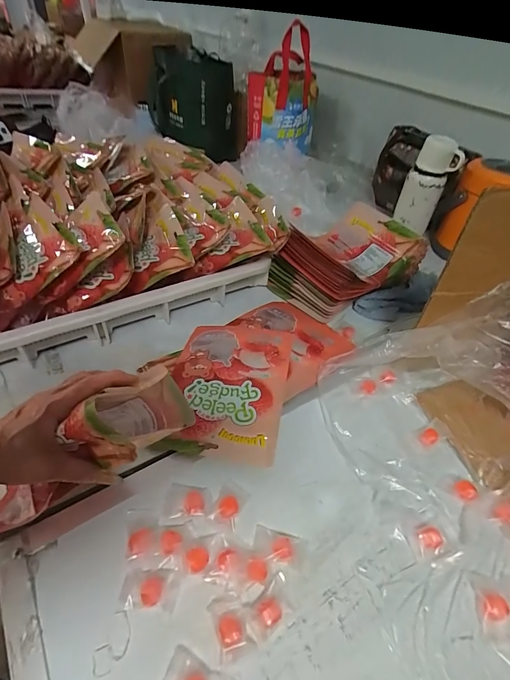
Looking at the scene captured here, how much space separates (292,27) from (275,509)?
3.258 feet

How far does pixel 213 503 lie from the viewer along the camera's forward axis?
39.6 centimetres

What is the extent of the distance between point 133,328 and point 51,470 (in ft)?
1.050

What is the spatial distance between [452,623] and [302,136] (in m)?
1.019

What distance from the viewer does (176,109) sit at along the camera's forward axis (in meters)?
1.030

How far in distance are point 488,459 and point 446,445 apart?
46 mm

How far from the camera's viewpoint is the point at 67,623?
31.6cm

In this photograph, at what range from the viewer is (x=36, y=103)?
1363mm

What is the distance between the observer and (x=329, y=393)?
512 mm

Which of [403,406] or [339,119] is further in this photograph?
[339,119]

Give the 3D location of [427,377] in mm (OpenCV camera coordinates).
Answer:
(260, 56, 547)

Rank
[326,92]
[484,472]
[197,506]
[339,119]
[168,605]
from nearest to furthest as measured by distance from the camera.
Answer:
[168,605] < [197,506] < [484,472] < [326,92] < [339,119]

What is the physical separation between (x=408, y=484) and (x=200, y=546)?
0.243 m

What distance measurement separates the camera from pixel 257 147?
896 millimetres

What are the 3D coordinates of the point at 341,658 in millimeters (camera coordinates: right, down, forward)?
(75, 274, 312)

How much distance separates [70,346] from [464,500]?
562 millimetres

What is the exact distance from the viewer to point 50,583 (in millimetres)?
335

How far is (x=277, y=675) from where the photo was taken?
302 mm

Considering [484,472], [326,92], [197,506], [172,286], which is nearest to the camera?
[197,506]

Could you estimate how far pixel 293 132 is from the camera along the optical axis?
946 millimetres

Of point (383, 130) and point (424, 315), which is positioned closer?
point (424, 315)

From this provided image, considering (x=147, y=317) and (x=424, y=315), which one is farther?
(x=147, y=317)

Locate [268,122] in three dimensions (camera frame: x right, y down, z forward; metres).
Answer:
(0.036, -0.558, 0.929)
